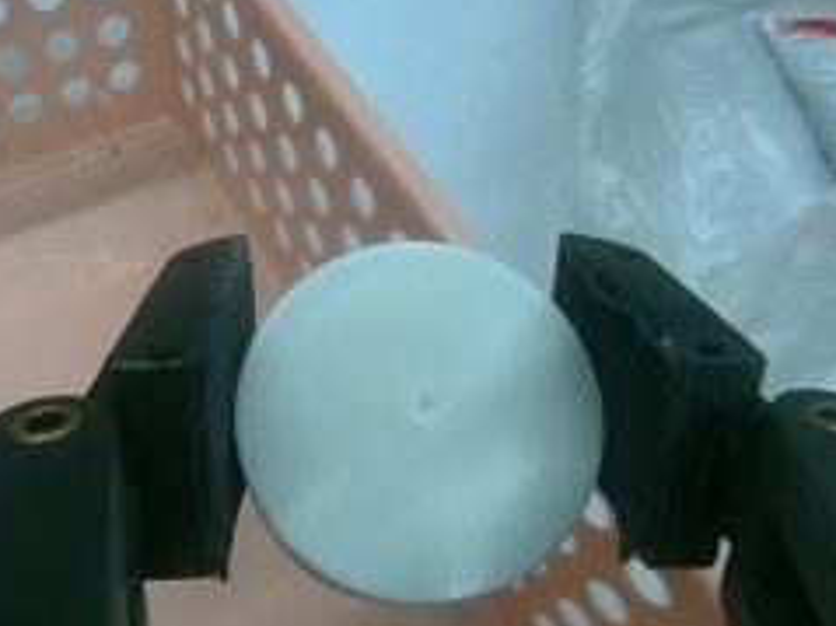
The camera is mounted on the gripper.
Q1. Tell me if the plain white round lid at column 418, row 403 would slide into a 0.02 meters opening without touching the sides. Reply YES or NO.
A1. NO

